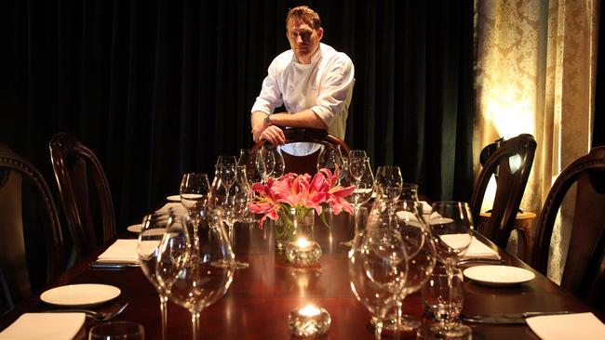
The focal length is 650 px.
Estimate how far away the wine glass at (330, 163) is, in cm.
231.1
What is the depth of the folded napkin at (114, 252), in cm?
153.0
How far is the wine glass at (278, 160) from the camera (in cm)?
233.2
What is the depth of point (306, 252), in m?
1.449
